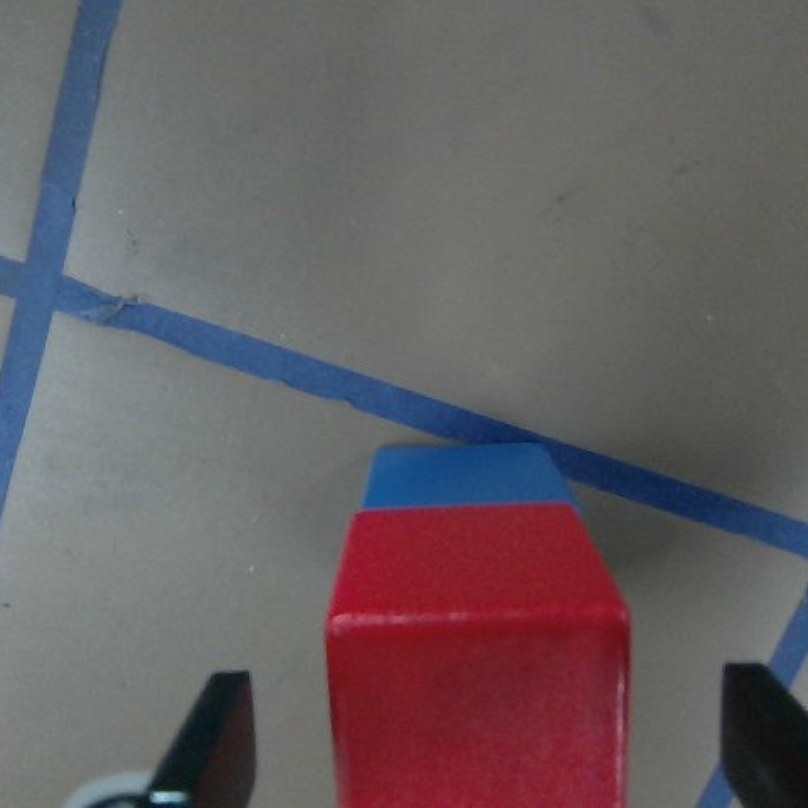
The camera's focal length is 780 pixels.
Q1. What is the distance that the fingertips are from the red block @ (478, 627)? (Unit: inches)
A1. about 1.5 in

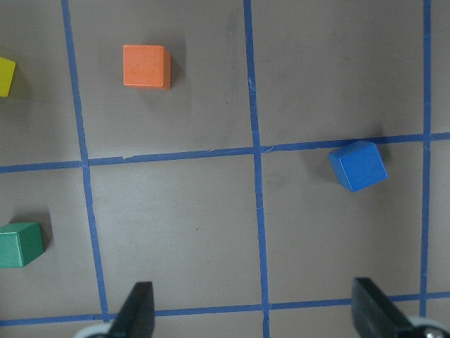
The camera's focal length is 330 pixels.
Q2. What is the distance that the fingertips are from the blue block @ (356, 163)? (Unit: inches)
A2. about 11.7 in

